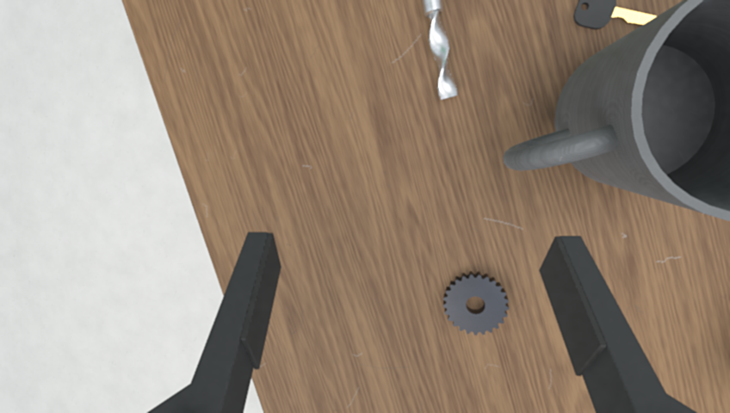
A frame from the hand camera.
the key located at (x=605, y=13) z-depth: 217 mm
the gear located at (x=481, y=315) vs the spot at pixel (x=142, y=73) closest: the gear located at (x=481, y=315)
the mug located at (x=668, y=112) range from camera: 217 mm
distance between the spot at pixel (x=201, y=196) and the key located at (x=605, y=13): 274 mm
